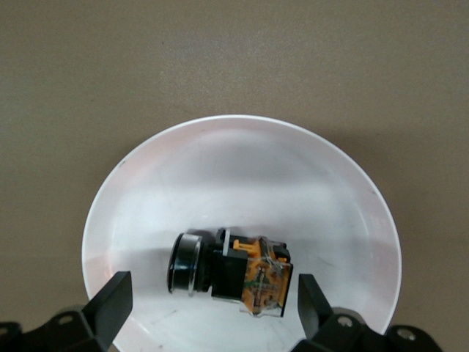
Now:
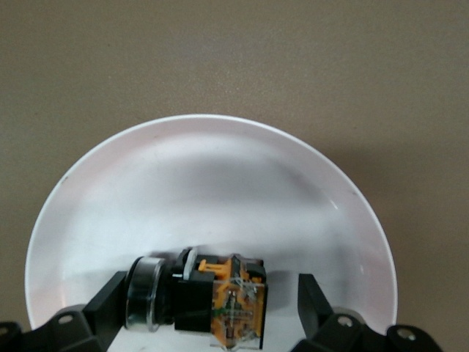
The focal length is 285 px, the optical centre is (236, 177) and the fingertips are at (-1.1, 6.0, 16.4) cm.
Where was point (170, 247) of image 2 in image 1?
[206, 226]
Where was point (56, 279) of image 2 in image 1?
[106, 249]
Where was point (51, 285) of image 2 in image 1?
[102, 254]
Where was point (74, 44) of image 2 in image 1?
[131, 40]
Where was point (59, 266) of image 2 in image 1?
[109, 238]
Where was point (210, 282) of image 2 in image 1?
[244, 259]
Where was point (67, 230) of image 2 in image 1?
[118, 208]
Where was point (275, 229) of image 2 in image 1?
[298, 216]
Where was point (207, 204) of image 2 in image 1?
[241, 192]
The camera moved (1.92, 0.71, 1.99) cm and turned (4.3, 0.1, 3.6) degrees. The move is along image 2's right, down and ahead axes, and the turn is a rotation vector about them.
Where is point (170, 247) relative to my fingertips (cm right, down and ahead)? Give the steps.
Same point in image 1: (206, 226)
Lens distortion: small
Corrected for the turn = (206, 226) rotated by (-4.3, -0.1, -3.6) degrees = (209, 250)
Disparity in x = 209 − 170 = 39 px
Pixels from centre = 209 − 236 = -27 px
Depth = (focal length × move right − pixels from centre × move ahead) / disparity = (285 × 1.92 − (-27) × 1.99) / 39 = (547.2 − (-53.73)) / 39 = 600.93 / 39 = 15.4 cm
Right of the camera = (x − centre x) × depth / focal length = (170 − 236) × 15.4 / 285 = -3.6 cm
Down from the camera = (y − centre y) × depth / focal length = (247 − 177) × 15.4 / 285 = 3.8 cm
From the fingertips = (right, down, depth) − fingertips = (-3.6, 3.8, 15.4) − (-1.1, 6.0, 16.4) = (-2.5, -2.2, -1.0) cm
Between the fingers? no
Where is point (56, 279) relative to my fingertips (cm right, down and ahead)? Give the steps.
Same point in image 1: (106, 249)
Lens distortion: small
Corrected for the turn = (106, 249) rotated by (-4.3, -0.1, -3.6) degrees = (108, 281)
Disparity in x = 108 − 56 = 52 px
Pixels from centre = 108 − 236 = -128 px
Depth = (focal length × move right − pixels from centre × move ahead) / disparity = (285 × 1.92 − (-128) × 1.99) / 52 = (547.2 − (-254.72)) / 52 = 801.92 / 52 = 15.4 cm
Right of the camera ≈ -9.9 cm
Down from the camera ≈ 5.6 cm
From the fingertips = (right, down, depth) − fingertips = (-9.9, 5.6, 15.4) − (-1.1, 6.0, 16.4) = (-8.8, -0.4, -1.0) cm
Between the fingers? no
